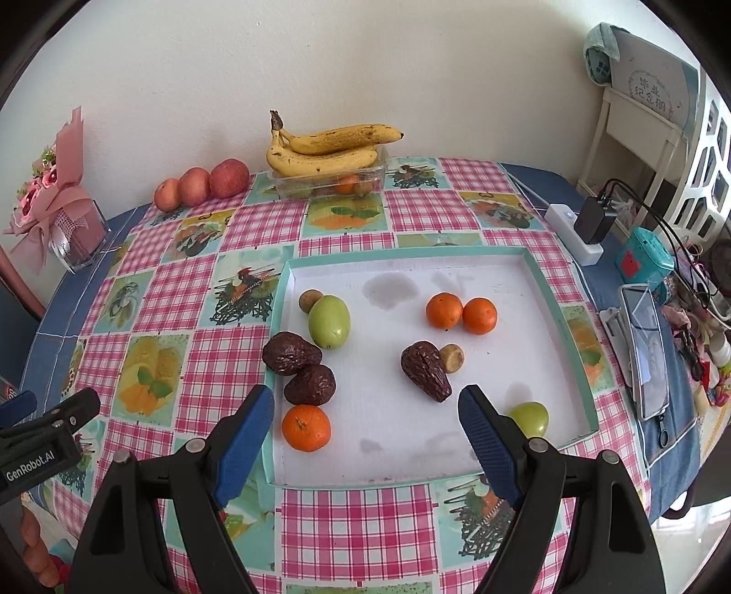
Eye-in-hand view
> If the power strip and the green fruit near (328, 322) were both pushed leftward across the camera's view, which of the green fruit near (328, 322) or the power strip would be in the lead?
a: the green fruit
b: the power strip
a: the green fruit
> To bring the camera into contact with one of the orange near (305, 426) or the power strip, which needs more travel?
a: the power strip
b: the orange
a: the power strip
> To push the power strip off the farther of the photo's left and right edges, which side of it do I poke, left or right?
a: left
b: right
b: right
